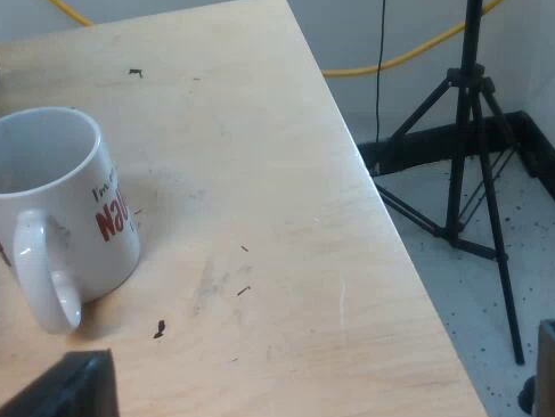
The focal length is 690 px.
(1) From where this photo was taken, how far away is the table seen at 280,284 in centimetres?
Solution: Close to 44.0 cm.
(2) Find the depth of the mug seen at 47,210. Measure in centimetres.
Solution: Looks like 38.9 cm.
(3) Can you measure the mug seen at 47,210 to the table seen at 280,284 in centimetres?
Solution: Around 14.5 cm.
